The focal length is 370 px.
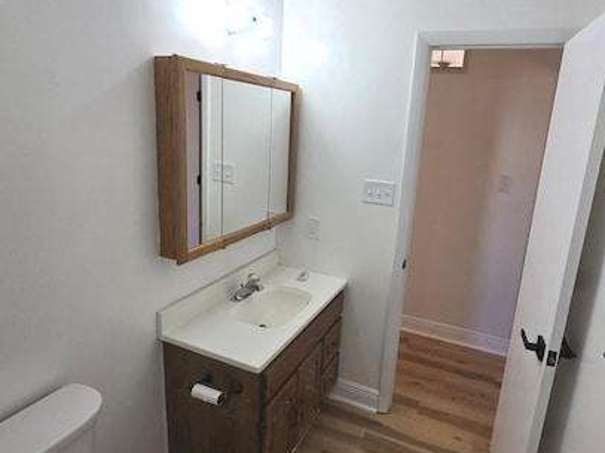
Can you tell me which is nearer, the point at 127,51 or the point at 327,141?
the point at 127,51

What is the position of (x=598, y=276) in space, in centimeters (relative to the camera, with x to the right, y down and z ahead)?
(91, 15, 109)

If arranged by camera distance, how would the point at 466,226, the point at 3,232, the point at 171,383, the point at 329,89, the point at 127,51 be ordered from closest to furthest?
the point at 3,232 < the point at 127,51 < the point at 171,383 < the point at 329,89 < the point at 466,226

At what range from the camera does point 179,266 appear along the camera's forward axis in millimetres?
1611

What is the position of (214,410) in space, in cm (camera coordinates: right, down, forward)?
(-35, 75, 157)

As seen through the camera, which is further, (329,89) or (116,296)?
(329,89)

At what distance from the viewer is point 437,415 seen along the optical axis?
7.42ft

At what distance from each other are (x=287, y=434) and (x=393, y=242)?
3.53ft

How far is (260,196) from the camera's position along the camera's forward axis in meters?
1.99

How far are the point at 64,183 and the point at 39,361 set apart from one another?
0.54 m

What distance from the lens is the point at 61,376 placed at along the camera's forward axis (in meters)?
1.24

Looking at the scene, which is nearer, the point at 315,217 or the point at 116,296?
the point at 116,296

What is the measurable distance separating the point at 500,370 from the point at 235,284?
209 centimetres

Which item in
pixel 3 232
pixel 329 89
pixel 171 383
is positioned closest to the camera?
pixel 3 232

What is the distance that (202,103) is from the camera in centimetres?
149

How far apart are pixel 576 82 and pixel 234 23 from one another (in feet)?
4.53

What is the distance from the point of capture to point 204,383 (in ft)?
5.04

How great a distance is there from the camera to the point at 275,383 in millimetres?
1541

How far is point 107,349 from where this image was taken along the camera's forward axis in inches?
54.4

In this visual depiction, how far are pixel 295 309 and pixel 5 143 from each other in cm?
146

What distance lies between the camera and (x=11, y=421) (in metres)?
1.08

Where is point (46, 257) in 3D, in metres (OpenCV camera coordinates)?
(-0.75, 0.09, 1.13)

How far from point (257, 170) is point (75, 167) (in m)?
0.91
